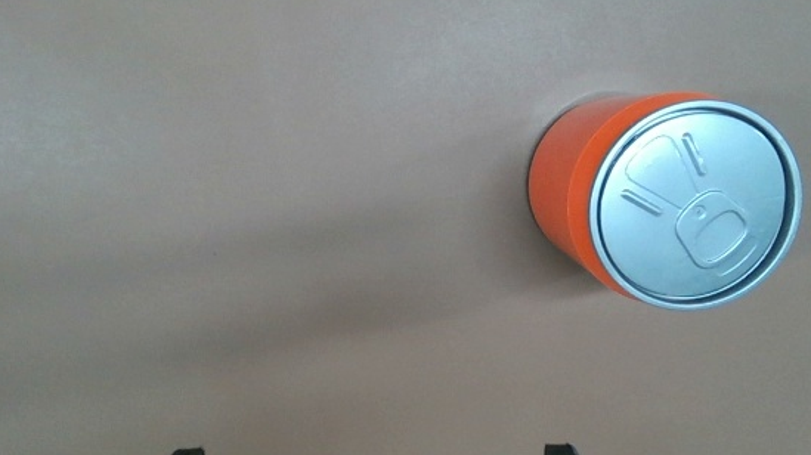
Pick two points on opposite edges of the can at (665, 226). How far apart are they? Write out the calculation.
Actual span ~ 16.7 cm
Endpoints: (665, 93), (665, 308)
Span in pixels = 308 - 93 = 215 px
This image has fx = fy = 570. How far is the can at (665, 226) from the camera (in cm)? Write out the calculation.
Depth = focal length * actual span / span in pixels = 570 * 16.7 / 215 = 44.3 cm
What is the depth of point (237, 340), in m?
0.680
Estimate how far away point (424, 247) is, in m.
0.651
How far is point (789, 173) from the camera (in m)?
0.427
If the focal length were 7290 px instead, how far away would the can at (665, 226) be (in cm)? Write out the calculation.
Depth = focal length * actual span / span in pixels = 7290 * 16.7 / 215 = 566.2 cm
